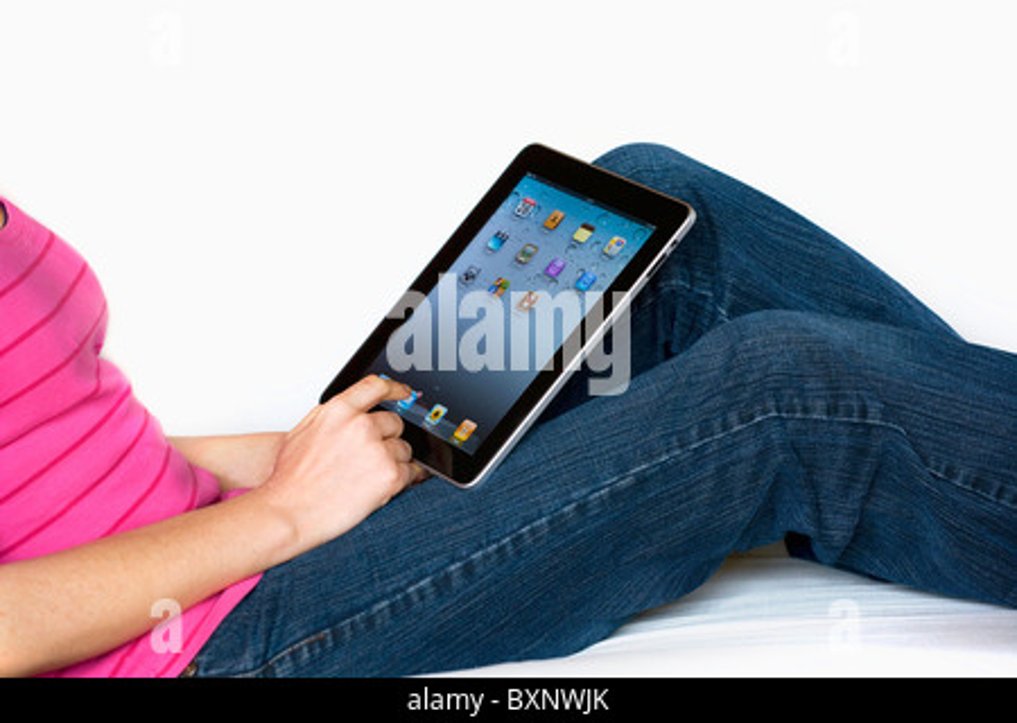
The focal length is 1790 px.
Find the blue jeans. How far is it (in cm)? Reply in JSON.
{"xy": [679, 464], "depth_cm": 112.4}
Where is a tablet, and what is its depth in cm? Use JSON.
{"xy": [516, 308], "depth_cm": 124.0}
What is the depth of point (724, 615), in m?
1.237
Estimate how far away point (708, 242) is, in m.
1.265
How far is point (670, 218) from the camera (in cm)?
121.4
